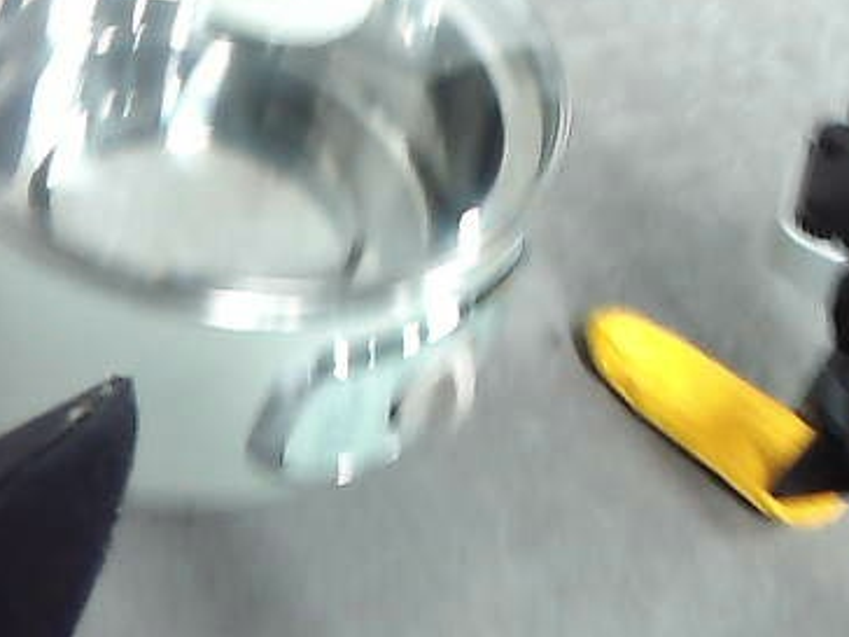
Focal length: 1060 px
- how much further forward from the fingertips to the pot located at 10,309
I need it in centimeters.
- Roughly 16.9 cm.
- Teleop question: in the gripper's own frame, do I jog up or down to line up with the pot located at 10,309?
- Down.
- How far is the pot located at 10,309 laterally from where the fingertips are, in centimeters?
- Left 14.3 cm.
